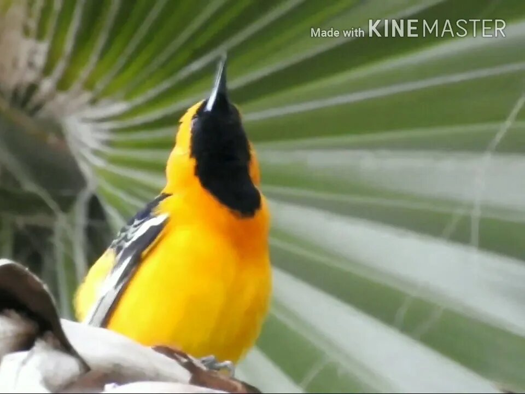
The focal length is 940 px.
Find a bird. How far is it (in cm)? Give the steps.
Pixel: (191, 247)
Endpoints: (163, 345), (225, 53)
Span in the image = √((225 - 163)² + (345 - 53)²) = 299 px
True span ≈ 11.0 cm
Distance from the camera = focal length × true span / span in the image = 940 × 11.0 / 299 = 34.6 cm
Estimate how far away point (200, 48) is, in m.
0.384
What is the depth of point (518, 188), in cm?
34.4
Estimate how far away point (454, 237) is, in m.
0.346
